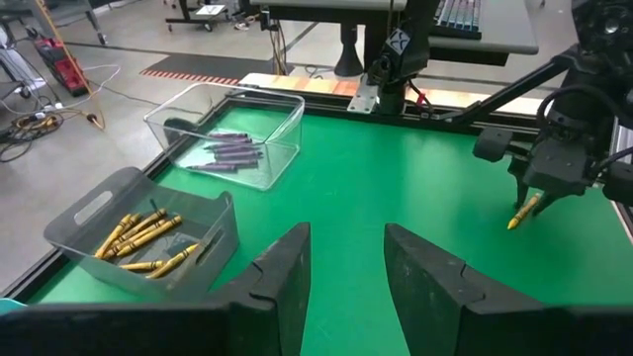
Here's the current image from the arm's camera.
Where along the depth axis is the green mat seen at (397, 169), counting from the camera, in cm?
Looks like 54.7 centimetres.
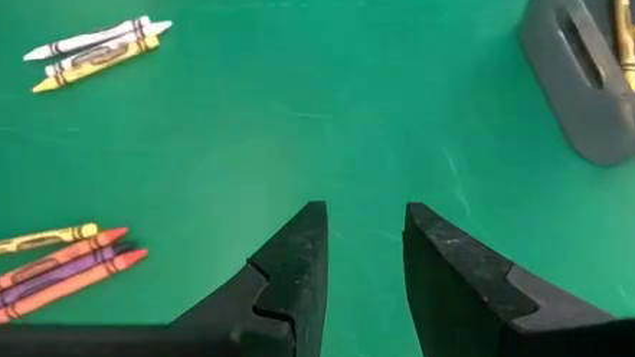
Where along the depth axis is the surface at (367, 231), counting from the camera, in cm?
Looks like 29.2 centimetres.
